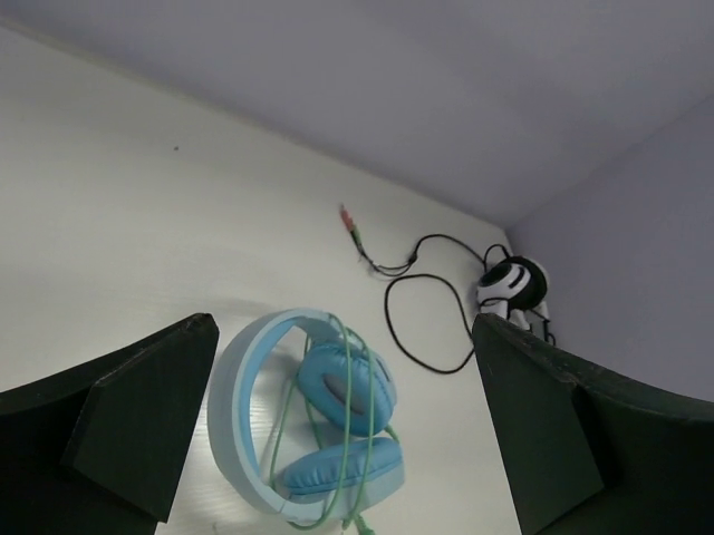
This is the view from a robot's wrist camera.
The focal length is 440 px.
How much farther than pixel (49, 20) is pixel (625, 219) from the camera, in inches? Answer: 12.5 in
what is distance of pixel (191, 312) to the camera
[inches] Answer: 17.2 in
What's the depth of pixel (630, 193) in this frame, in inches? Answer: 31.7 in
